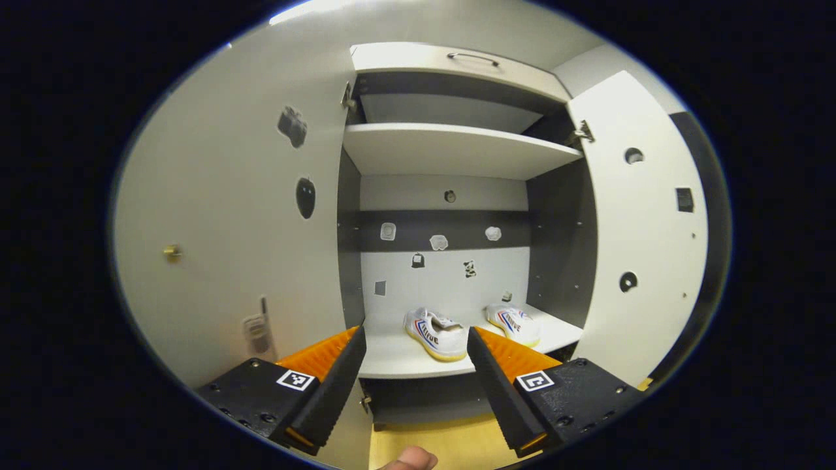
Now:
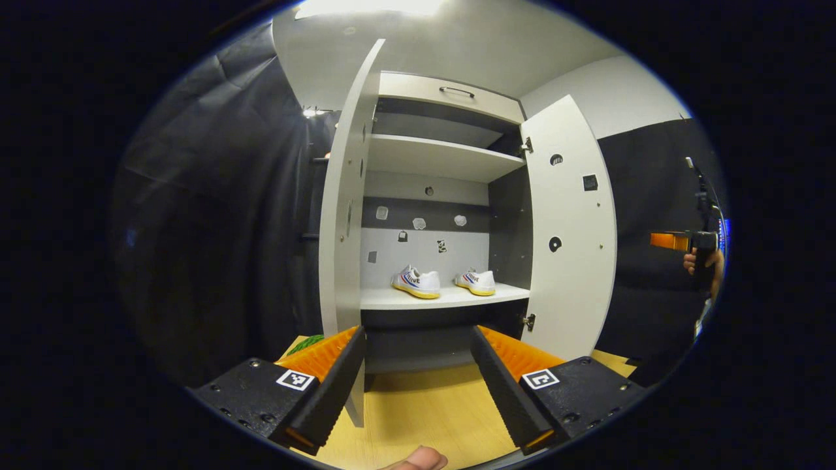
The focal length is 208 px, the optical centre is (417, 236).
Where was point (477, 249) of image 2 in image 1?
[515, 268]
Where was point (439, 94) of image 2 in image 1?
[448, 62]
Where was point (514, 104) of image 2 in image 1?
[551, 77]
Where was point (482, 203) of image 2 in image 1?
[520, 209]
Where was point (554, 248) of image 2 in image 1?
[626, 287]
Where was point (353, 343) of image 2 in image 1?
on the gripper
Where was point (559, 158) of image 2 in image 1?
[638, 154]
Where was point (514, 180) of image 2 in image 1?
[566, 179]
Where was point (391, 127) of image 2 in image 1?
[389, 113]
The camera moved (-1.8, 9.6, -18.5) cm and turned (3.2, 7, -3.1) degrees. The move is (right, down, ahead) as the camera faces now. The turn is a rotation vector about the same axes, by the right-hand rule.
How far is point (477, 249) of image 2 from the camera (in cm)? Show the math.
Match in image 1: (515, 268)
Lens distortion: too large to triangulate
Depth ≈ 75.4 cm
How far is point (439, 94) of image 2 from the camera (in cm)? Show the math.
Match in image 1: (448, 62)
Lens distortion: too large to triangulate
Depth ≈ 48.7 cm
